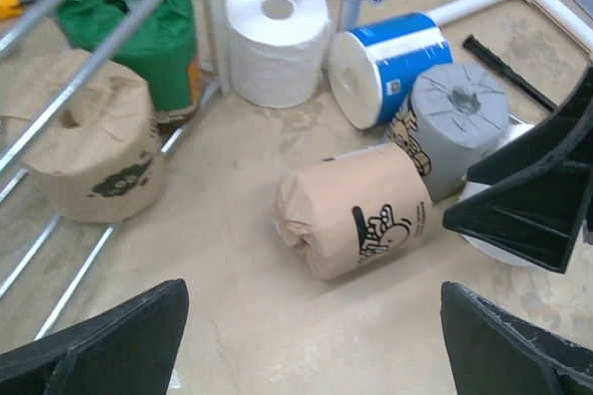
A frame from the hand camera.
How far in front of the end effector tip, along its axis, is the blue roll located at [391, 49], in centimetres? roughly 35.0 cm
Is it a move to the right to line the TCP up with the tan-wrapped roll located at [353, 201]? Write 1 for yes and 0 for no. 1
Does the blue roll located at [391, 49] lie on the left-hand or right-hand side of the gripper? right
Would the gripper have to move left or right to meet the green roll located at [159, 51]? left
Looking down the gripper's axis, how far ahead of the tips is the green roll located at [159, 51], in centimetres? roughly 26.8 cm
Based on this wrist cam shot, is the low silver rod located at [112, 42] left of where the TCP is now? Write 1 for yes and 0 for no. 1
